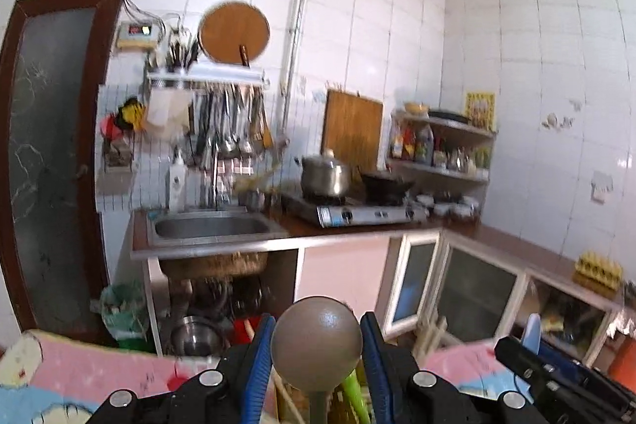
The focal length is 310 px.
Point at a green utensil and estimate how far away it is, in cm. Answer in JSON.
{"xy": [356, 398], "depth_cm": 27.6}
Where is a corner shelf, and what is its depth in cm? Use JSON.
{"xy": [445, 146], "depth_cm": 192.0}
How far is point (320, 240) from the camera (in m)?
1.170
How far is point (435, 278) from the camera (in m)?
1.681
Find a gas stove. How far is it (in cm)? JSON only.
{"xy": [356, 209], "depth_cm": 134.1}
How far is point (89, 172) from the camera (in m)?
1.096
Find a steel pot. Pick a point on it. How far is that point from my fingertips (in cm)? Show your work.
Where the fingertips would meet: pixel (315, 326), depth ≈ 13.1 cm
Steel pot: pixel (325, 176), depth ≈ 133.3 cm
Ahead = object depth - fingertip depth = 133.3 - 13.1 = 120.2 cm
Right of the fingertips ≈ 3.9 cm
Down from the fingertips ≈ -35.1 cm
Straight-line distance = √(ahead² + right² + down²) = √(120.2² + 3.9² + (-35.1)²) = 125.3 cm
